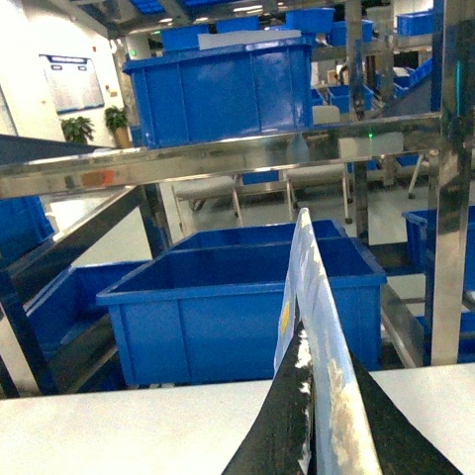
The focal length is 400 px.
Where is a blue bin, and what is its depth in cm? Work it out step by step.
Pixel: (242, 89)
Endpoints: (137, 104), (309, 82)
Size in pixels = √((309 - 137)² + (104 - 82)²) = 173 px
Real size ≈ 32.6 cm
Depth = focal length × real size / size in pixels = 400 × 32.6 / 173 = 75.4 cm
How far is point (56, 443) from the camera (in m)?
0.529
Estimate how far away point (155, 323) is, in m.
0.658
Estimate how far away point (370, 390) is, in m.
0.073
